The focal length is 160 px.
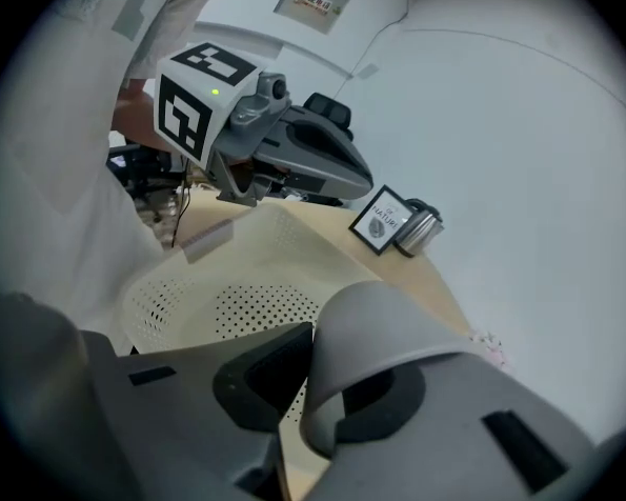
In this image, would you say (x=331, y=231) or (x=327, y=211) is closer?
(x=331, y=231)

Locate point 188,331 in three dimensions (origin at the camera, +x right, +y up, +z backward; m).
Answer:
(-0.206, -0.133, -0.211)

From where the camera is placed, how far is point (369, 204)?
53.6 cm

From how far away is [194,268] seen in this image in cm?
19.0

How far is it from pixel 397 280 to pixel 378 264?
92 millimetres

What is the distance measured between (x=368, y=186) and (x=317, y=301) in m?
0.27

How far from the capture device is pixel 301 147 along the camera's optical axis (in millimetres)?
115

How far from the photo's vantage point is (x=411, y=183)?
32.62 inches

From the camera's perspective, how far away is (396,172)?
0.90 metres

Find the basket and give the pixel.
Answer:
(190,297)

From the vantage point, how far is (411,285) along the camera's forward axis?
1.777ft

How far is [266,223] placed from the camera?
0.27 m

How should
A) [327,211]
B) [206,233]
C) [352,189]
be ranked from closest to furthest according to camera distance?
[352,189]
[206,233]
[327,211]

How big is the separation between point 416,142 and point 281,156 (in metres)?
1.10

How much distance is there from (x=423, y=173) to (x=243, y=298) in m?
1.06

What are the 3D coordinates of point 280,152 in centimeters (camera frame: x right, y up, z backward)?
(-2.5, 7.5, -10.9)

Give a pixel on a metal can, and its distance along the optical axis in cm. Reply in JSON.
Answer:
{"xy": [418, 228], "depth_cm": 57.5}

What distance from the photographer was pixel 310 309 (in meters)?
0.32

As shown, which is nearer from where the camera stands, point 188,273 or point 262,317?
point 188,273

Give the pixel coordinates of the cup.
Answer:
(385, 344)
